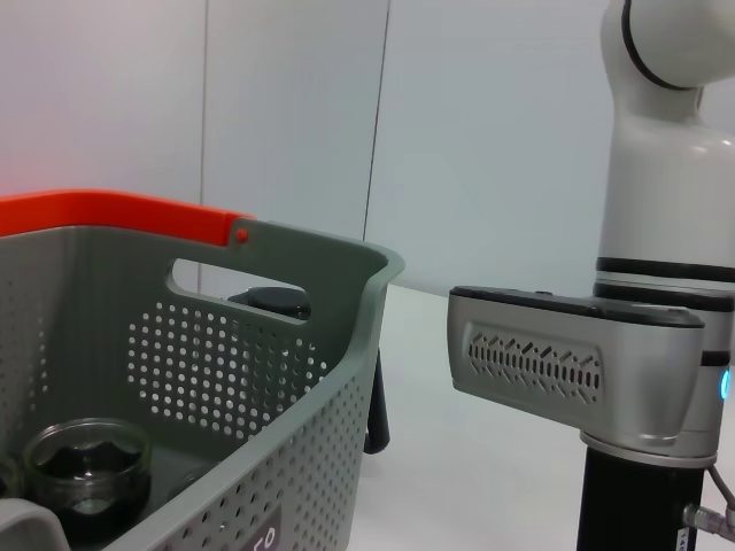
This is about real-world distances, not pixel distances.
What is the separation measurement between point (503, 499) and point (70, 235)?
1.173 ft

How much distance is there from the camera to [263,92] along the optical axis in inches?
27.17

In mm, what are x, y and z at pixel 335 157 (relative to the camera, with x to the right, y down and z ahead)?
(-30, -153, 868)

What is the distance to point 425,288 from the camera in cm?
97.9

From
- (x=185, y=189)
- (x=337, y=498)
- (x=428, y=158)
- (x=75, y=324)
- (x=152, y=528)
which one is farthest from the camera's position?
(x=428, y=158)

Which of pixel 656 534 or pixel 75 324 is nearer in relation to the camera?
pixel 656 534

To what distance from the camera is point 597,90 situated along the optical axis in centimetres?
82.7

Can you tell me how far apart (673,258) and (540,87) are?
0.602 m

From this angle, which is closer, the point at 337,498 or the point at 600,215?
the point at 337,498

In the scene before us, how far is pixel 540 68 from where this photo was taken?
85.0 centimetres

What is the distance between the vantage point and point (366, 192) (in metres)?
0.982

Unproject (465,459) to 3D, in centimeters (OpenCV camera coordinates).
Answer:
(8.4, 14.3, 56.0)

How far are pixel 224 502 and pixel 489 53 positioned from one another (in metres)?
0.746

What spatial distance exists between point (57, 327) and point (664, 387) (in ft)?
1.272

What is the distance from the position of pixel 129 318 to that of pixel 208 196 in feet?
0.596

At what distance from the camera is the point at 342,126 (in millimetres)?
868

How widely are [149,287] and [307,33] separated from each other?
14.78 inches

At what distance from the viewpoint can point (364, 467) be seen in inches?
21.03

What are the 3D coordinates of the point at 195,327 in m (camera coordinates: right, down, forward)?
(-0.114, 0.033, 0.487)

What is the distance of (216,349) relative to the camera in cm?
48.6

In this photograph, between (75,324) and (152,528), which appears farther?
(75,324)

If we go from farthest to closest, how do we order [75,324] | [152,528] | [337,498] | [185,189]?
[185,189] > [75,324] > [337,498] > [152,528]

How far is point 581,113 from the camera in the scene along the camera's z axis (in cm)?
84.0
